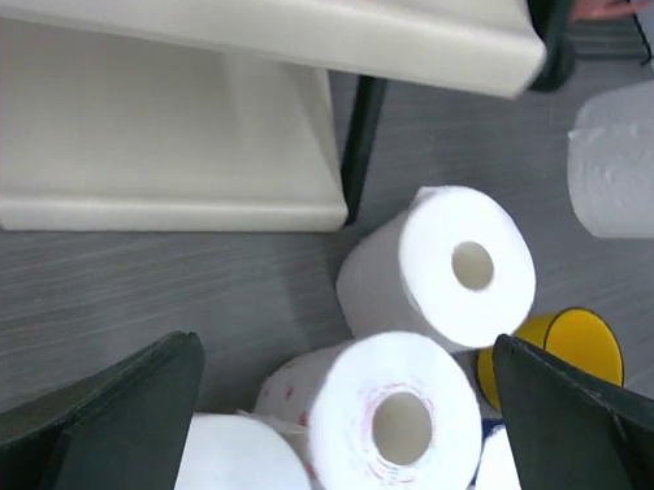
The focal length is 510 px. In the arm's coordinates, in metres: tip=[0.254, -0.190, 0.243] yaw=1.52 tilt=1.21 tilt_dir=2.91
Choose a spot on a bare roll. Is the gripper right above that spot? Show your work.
Bare roll: at (388, 426)
Spot straight below the gripper: (207, 400)
Offset right in the image ≈ 0.078 m
Offset up in the image ≈ -0.019 m
Image right, in the arm's axes = (cos(yaw), sin(yaw)) = (cos(1.52), sin(1.52)) = (0.051, 0.999)
Image up, in the arm's axes = (-sin(yaw), cos(yaw)) = (-0.999, 0.051)
Move = offset right × image right + offset up × image up = 0.078 × (0.051, 0.999) + (-0.019) × (-0.999, 0.051) = (0.023, 0.077) m
Goal = tip + move = (0.254, -0.190) + (0.023, 0.077) = (0.277, -0.113) m
Length of the move = √(0.023² + 0.077²) = 0.080 m
Lined up (within 0.02 m)? 0.080 ≥ 0.02, so no
